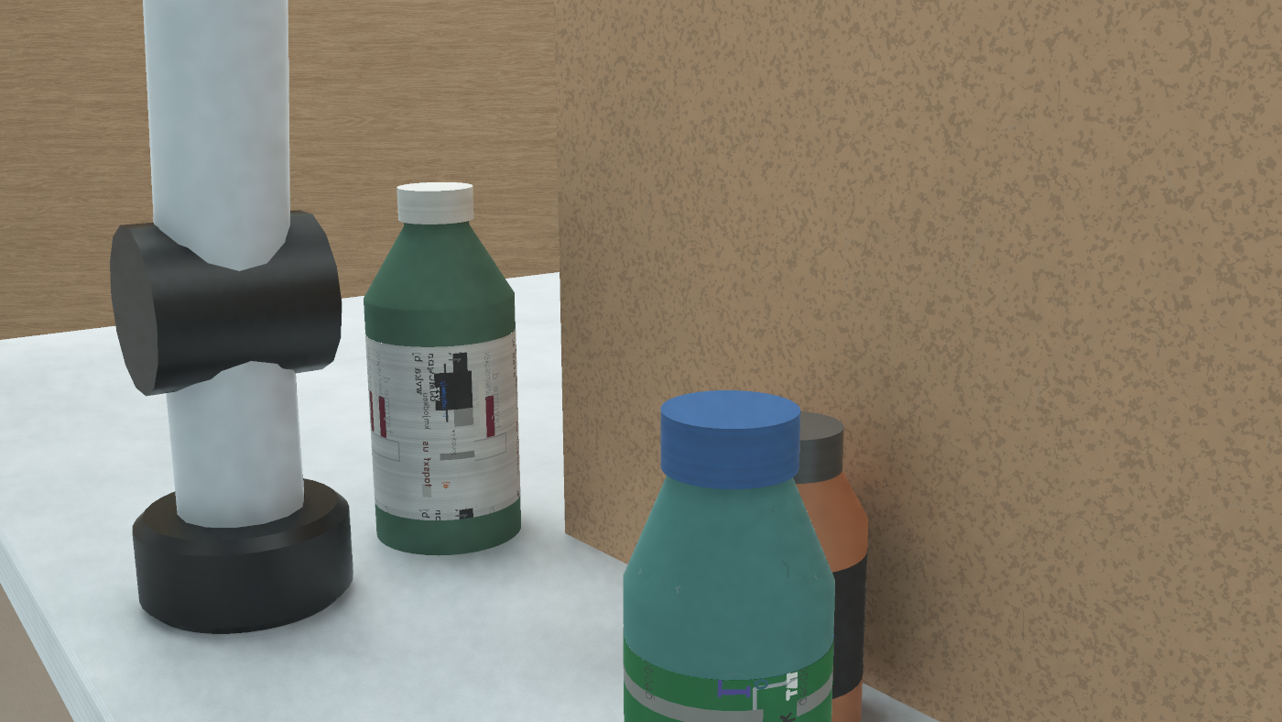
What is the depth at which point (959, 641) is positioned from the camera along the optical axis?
40.5cm

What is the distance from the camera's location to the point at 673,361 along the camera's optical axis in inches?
19.46

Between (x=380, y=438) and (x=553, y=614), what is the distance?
109 mm

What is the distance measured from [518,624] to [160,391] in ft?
0.488

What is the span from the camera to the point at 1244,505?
326 mm

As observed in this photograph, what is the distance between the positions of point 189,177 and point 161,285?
0.120 feet

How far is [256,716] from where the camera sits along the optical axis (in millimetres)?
422

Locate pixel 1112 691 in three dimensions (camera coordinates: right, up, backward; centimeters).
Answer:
(12.6, -8.8, -36.4)

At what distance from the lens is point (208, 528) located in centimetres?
48.2

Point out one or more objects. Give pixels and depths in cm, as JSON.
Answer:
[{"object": "bottle", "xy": [728, 574], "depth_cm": 28.0}]

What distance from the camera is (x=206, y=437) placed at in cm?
47.5

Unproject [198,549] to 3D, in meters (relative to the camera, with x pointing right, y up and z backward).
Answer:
(-0.153, -0.065, -0.469)

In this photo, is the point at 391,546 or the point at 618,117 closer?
the point at 618,117

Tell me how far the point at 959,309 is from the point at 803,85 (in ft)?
0.290

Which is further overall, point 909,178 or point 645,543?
point 909,178

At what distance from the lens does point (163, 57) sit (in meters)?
0.435

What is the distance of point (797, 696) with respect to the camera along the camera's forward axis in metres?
0.287

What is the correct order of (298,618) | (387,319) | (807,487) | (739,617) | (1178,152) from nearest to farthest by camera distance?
(739,617), (1178,152), (807,487), (298,618), (387,319)
